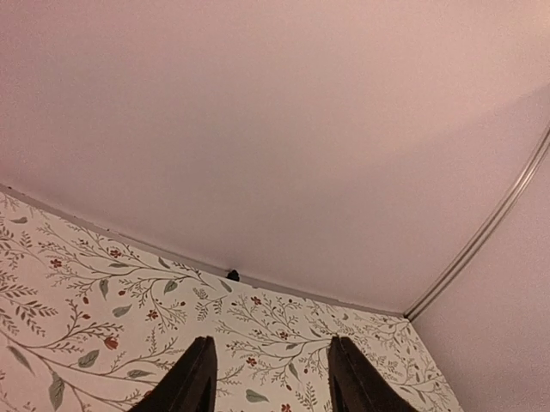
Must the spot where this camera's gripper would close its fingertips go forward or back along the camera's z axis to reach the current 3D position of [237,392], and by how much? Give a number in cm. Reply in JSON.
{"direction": "forward", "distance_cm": 20.8}

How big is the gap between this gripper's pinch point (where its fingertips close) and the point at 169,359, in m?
0.267

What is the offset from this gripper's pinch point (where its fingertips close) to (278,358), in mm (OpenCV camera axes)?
(9, 175, 291)

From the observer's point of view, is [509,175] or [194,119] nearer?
[194,119]

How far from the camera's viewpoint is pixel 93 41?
285 mm

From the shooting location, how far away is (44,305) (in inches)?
9.62

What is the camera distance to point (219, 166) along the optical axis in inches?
16.32

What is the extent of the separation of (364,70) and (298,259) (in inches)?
13.74

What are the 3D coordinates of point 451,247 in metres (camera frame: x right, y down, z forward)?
(0.460, 0.117, 0.651)

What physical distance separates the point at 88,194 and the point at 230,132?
0.237 m

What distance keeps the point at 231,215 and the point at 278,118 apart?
0.168 meters

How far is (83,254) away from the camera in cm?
33.8

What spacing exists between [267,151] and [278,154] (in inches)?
0.69

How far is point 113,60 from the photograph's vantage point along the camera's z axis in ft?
1.001

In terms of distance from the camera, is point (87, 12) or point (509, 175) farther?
point (509, 175)

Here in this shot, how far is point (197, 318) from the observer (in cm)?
37.0

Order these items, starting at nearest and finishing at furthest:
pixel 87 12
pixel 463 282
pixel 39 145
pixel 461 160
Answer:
pixel 87 12 < pixel 39 145 < pixel 461 160 < pixel 463 282

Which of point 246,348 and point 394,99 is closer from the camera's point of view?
point 246,348

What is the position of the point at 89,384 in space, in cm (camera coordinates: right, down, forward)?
(-17.9, 18.0, 21.0)

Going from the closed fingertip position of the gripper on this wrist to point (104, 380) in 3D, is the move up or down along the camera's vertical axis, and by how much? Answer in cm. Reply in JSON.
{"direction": "down", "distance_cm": 12.9}

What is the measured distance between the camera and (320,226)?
20.12 inches

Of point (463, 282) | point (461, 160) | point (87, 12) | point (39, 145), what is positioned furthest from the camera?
point (463, 282)

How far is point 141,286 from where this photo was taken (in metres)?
0.360

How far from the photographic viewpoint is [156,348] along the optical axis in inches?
11.61

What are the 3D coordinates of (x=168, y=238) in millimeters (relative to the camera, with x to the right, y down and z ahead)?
(-171, 59, 458)

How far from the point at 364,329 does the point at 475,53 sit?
591mm

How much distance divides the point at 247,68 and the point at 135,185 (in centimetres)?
23.0
